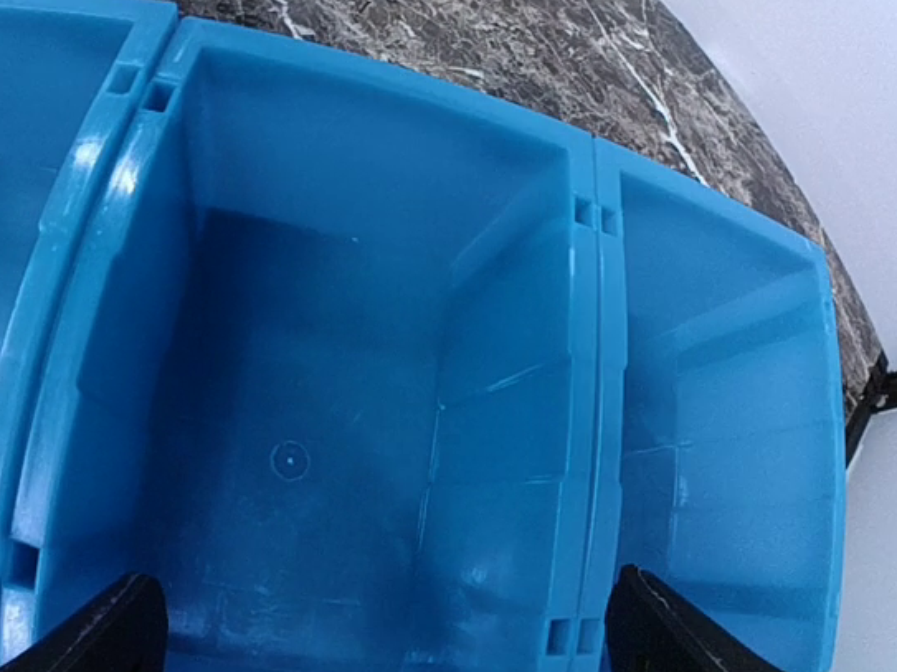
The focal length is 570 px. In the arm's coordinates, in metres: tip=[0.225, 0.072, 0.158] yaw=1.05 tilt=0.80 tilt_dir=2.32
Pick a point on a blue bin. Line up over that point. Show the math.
Blue bin: pixel (327, 410)
Where the gripper would land: (289, 546)
Gap right in the image ≈ 0.017 m
Gap up in the image ≈ 0.061 m
Image right, in the arm's axes = (cos(yaw), sin(yaw)) = (cos(1.05), sin(1.05)) = (0.498, 0.867)
Image up, in the arm's axes = (-sin(yaw), cos(yaw)) = (-0.867, 0.498)
Move = gap right × image right + gap up × image up = 0.017 × (0.498, 0.867) + 0.061 × (-0.867, 0.498) = (-0.044, 0.045) m
Goal = tip + move = (0.225, 0.072) + (-0.044, 0.045) = (0.181, 0.117) m
Distance to move = √((-0.044)² + 0.045²) = 0.063 m
Lined up before the move (within 0.02 m)? 0.063 ≥ 0.02, so no
